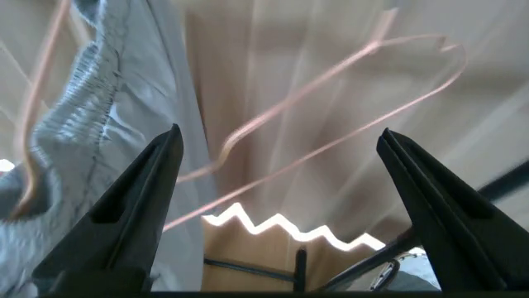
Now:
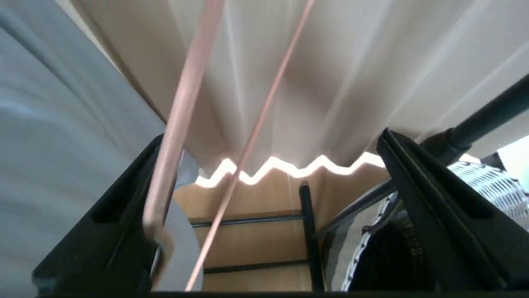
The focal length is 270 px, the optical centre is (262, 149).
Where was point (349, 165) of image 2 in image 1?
[348, 242]
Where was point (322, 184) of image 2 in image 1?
[320, 253]
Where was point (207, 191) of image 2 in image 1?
[212, 229]
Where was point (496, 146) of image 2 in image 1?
hidden
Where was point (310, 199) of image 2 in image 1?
[305, 265]
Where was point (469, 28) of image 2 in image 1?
[466, 149]
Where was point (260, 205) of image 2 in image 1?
[257, 257]
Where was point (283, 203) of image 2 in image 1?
[279, 262]
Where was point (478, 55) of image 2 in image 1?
[473, 172]
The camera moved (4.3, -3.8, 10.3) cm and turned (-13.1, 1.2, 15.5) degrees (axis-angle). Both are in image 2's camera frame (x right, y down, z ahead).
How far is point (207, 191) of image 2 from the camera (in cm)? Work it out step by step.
Match in image 1: (212, 229)
Lens distortion: small
Without the rotation = (212, 229) rotated by (13.1, -1.2, -15.5) degrees = (223, 177)
Disparity in x = 223 - 207 = 16 px
Pixels from centre = 223 - 262 = -39 px
Depth = (focal length · move right - pixels from centre · move ahead) / disparity = (270 · 4.3 - (-39) · 10.3) / 16 = (1161 - (-401.7)) / 16 = 1562.7 / 16 = 97.7 cm
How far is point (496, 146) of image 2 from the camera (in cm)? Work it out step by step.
Match in image 1: hidden, so can't triangulate
Depth by eye ≈ 92.5 cm
